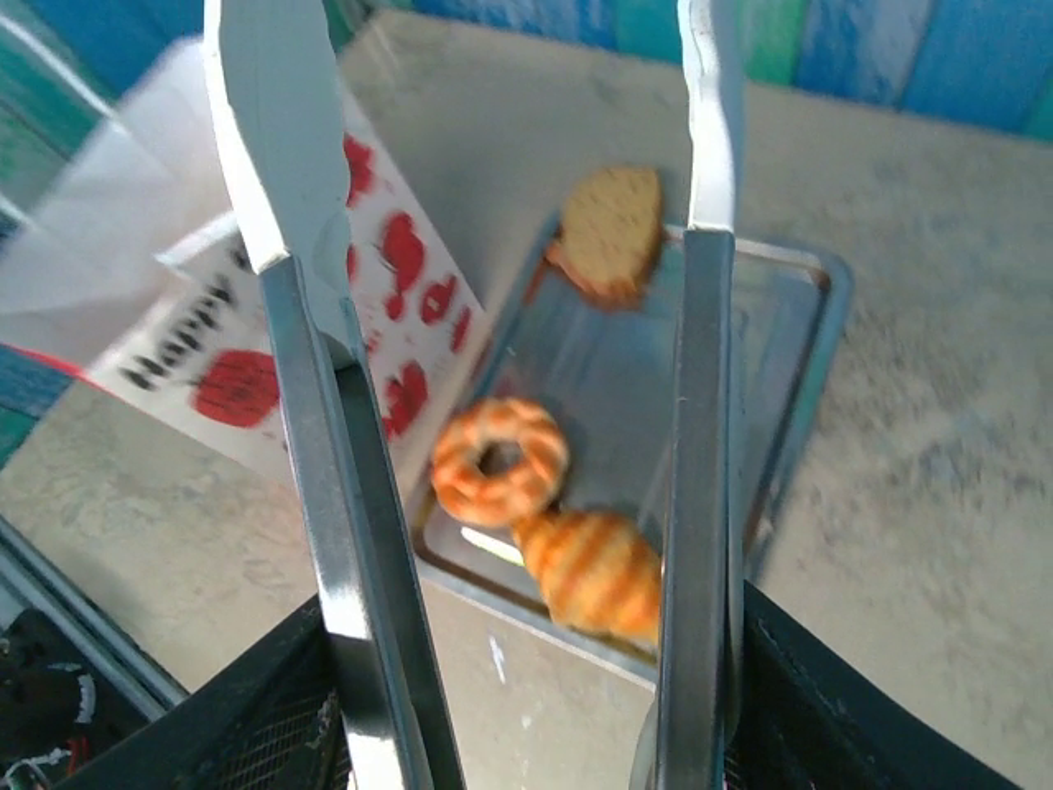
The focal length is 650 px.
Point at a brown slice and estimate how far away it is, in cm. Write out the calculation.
Pixel: (609, 247)
Edges: (588, 295), (634, 166)
Apparent span = √((634 − 588)² + (295 − 166)²) = 137 px
Actual span ≈ 11.7 cm
Distance from the camera = focal length × actual span ÷ apparent span = 650 × 11.7 ÷ 137 = 55.5 cm
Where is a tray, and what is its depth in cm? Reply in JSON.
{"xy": [598, 366], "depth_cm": 52.3}
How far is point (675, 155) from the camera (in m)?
0.59
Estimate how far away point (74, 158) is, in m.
0.64
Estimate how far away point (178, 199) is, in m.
0.41
